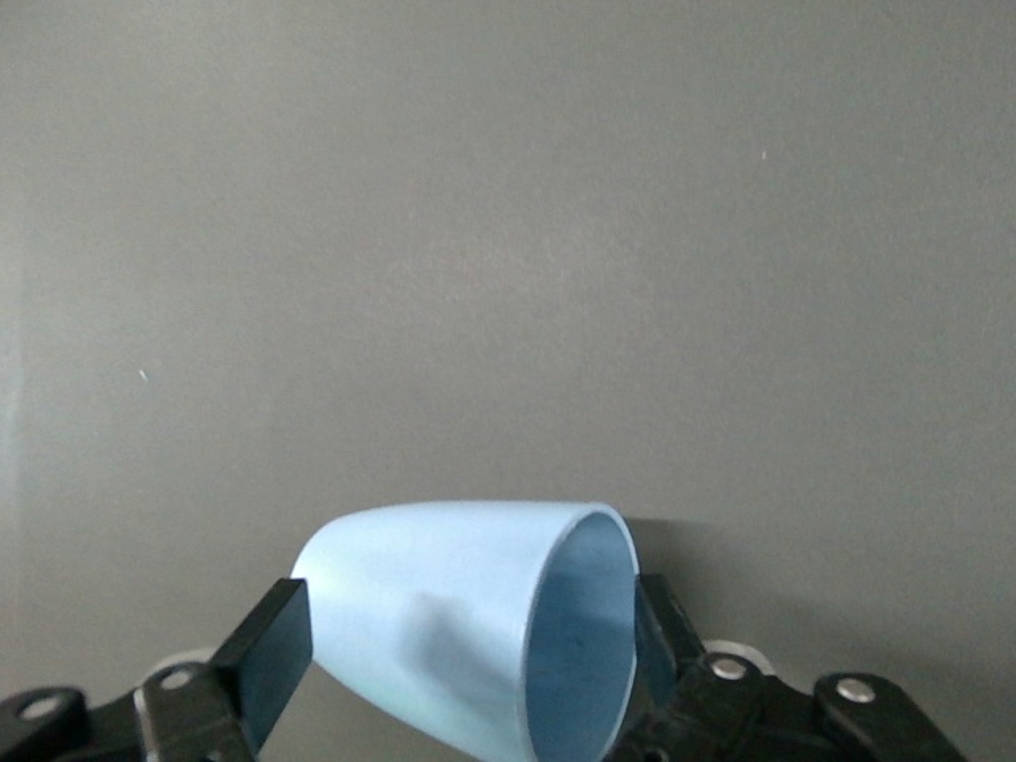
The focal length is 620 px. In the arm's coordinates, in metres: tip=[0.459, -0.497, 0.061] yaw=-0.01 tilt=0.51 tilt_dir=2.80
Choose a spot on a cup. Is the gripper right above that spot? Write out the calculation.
Cup: pixel (478, 619)
Where the gripper would land: (474, 620)
Gap right in the picture ≈ 0.012 m
Gap up in the picture ≈ 0.007 m
Picture right, in the arm's axes = (cos(yaw), sin(yaw)) = (cos(-0.01), sin(-0.01)) = (1.000, -0.010)
Picture up, in the arm's axes = (-sin(yaw), cos(yaw)) = (0.010, 1.000)
Move = gap right × picture right + gap up × picture up = 0.012 × (1.000, -0.010) + 0.007 × (0.010, 1.000) = (0.012, 0.007) m
Target = tip + move = (0.459, -0.497) + (0.012, 0.007) = (0.471, -0.490) m
Length of the move = √(0.012² + 0.007²) = 0.014 m
Lined up (within 0.02 m)? 0.014 < 0.02, so yes
